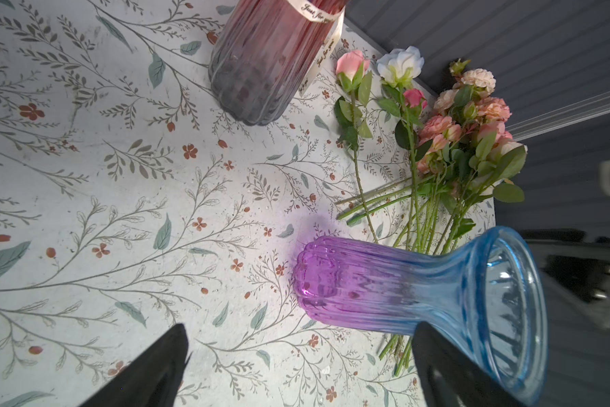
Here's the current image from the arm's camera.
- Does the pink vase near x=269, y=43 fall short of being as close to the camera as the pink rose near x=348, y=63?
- no
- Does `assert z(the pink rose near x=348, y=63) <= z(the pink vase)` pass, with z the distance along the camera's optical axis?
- no
